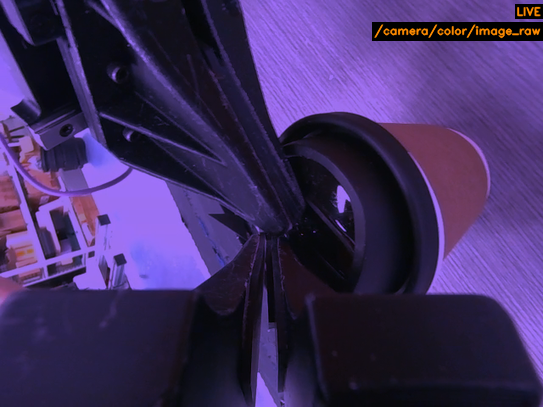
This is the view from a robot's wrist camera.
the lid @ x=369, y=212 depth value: 0.11 meters
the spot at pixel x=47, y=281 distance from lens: 2.88 meters
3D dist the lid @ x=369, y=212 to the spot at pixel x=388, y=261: 0.02 meters
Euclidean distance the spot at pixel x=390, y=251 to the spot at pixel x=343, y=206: 0.02 meters
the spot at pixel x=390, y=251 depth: 0.11 meters
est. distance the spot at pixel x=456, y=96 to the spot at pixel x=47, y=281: 3.49 meters
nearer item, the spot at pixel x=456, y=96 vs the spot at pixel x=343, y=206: The spot at pixel x=343, y=206
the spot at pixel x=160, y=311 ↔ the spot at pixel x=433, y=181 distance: 0.12 meters
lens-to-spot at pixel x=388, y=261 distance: 0.11 meters
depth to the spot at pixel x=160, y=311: 0.03 meters
